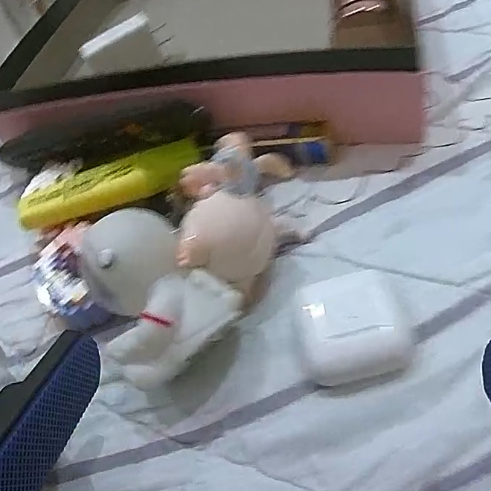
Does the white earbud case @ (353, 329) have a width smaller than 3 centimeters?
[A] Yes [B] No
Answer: [B]
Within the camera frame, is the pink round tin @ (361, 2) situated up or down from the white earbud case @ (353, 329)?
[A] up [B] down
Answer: [A]
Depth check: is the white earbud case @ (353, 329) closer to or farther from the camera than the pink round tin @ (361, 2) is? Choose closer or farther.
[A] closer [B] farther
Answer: [A]
